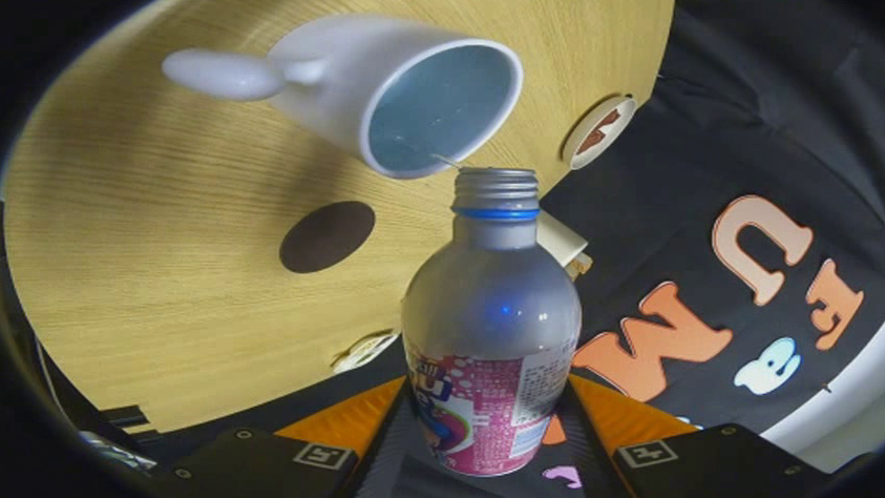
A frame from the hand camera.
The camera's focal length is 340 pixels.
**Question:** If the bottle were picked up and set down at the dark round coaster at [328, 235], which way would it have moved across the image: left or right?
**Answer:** left

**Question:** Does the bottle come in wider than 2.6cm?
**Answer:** yes

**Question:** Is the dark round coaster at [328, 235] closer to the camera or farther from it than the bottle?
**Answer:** farther

